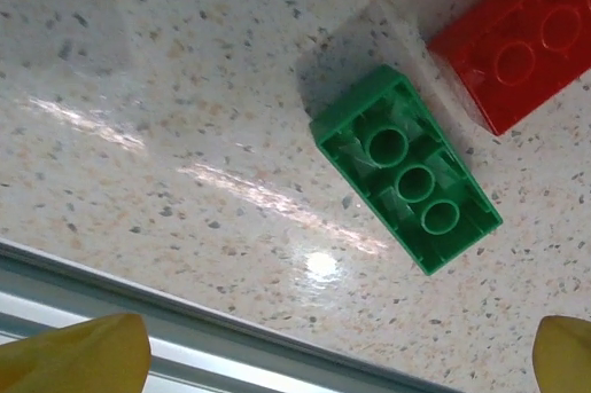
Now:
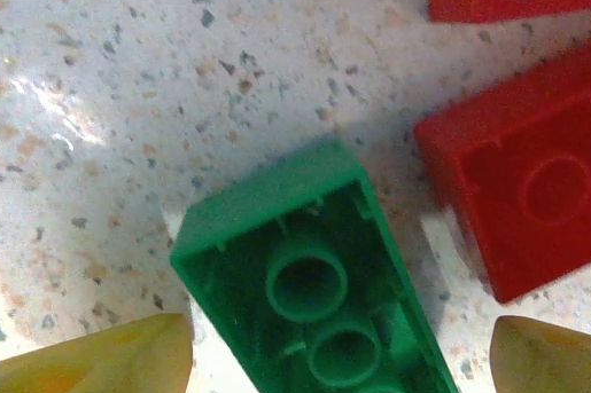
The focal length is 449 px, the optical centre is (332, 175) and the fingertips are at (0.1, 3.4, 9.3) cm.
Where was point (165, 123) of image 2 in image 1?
[284, 79]
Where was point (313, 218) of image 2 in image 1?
[380, 112]
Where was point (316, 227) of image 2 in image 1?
[382, 114]
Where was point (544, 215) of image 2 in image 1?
[511, 80]
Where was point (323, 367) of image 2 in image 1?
[404, 192]
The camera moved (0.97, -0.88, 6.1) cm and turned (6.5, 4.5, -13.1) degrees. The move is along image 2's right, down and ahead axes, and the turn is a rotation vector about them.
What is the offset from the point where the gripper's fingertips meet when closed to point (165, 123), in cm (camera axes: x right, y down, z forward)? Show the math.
Same point in image 1: (284, 79)
Lens distortion: small
Without the rotation = (284, 79) rotated by (-6.5, -4.5, 13.1) degrees = (267, 118)
Disparity in x = 267 - 165 = 102 px
Pixels from centre = 267 - 332 = -65 px
Depth = (focal length × move right - pixels from centre × move ahead) / disparity = (449 × 0.97 - (-65) × 6.1) / 102 = (435.53 - (-396.5)) / 102 = 832.03 / 102 = 8.2 cm
Right of the camera = (x - centre x) × depth / focal length = (165 - 332) × 8.2 / 449 = -3.0 cm
Down from the camera = (y - centre y) × depth / focal length = (123 - 175) × 8.2 / 449 = -0.9 cm
From the fingertips = (right, down, depth) - fingertips = (-3.0, -0.9, 8.2) - (0.1, 3.4, 9.3) = (-3.1, -4.3, -1.1) cm
If I closed now, would that point be between the fingertips? no
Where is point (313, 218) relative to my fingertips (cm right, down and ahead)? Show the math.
Same point in image 1: (380, 112)
Lens distortion: small
Without the rotation = (380, 112) rotated by (-6.5, -4.5, 13.1) degrees = (352, 171)
Disparity in y = 171 - 218 = -47 px
Pixels from centre = 171 - 175 = -4 px
Depth = (focal length × move down - pixels from centre × move ahead) / disparity = (449 × (-0.88) - (-4) × 6.1) / (-47) = (-395.12 - (-24.4)) / (-47) = -370.72 / (-47) = 7.9 cm
Right of the camera = (x - centre x) × depth / focal length = (313 - 332) × 7.9 / 449 = -0.3 cm
Down from the camera = (y - centre y) × depth / focal length = (218 - 175) × 7.9 / 449 = 0.8 cm
From the fingertips = (right, down, depth) - fingertips = (-0.3, 0.8, 7.9) - (0.1, 3.4, 9.3) = (-0.4, -2.6, -1.4) cm
If I closed now, would that point be between the fingertips? no
